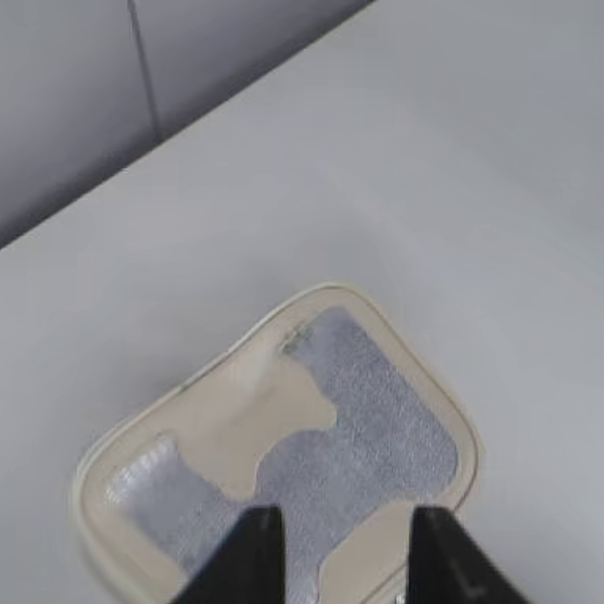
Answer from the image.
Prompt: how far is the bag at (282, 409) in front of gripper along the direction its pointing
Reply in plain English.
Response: The gripper's remaining advance to be level with the bag at (282, 409) is 234 mm.

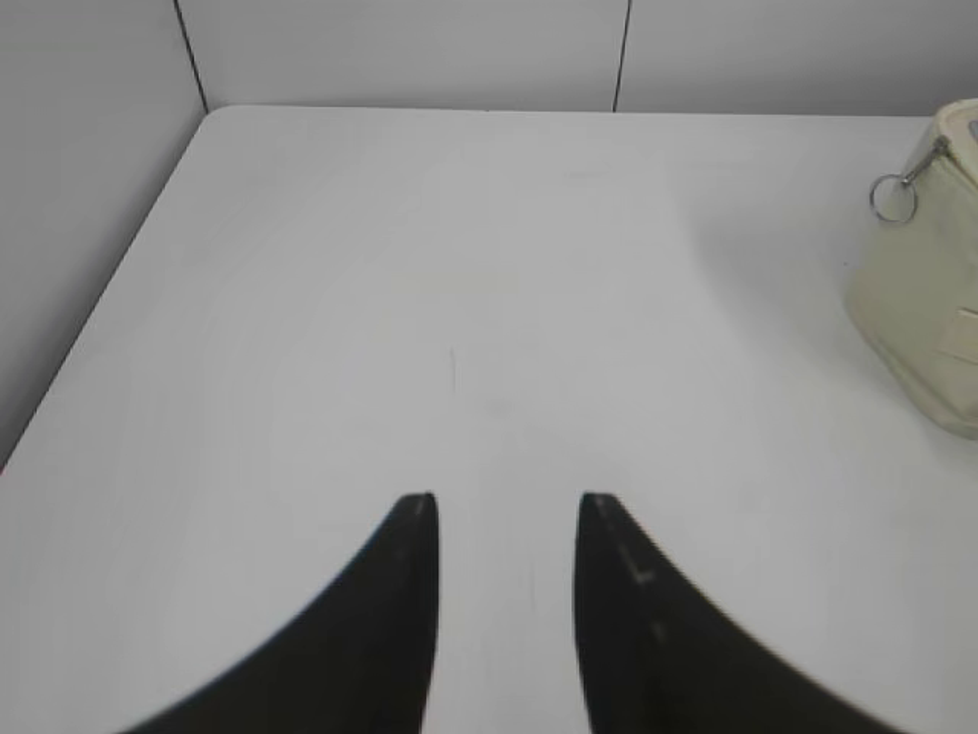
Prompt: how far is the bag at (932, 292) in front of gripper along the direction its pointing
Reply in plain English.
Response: The gripper's remaining advance to be level with the bag at (932, 292) is 312 mm.

